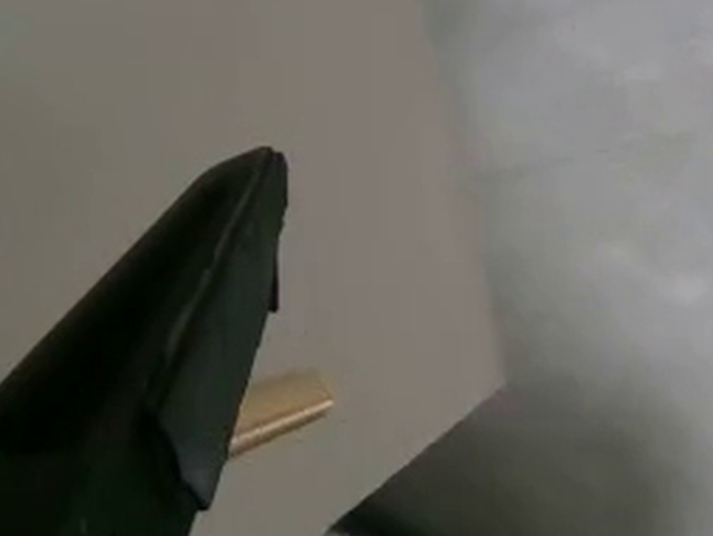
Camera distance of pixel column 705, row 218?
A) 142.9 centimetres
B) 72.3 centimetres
B
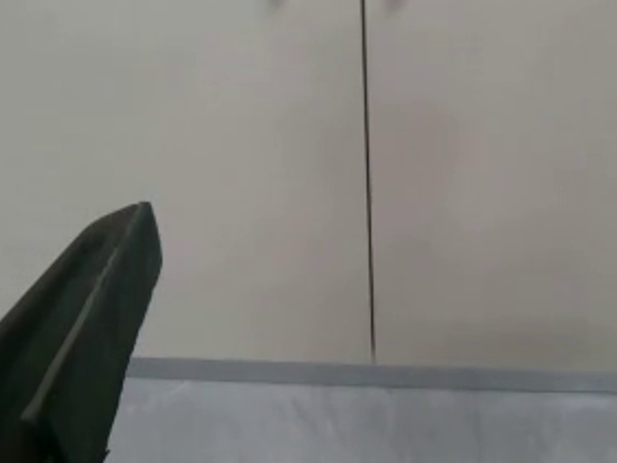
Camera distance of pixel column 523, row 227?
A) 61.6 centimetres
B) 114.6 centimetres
A
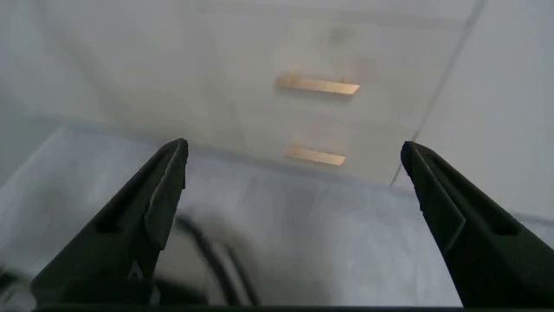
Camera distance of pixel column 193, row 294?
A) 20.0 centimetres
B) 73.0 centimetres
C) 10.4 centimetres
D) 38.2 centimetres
B
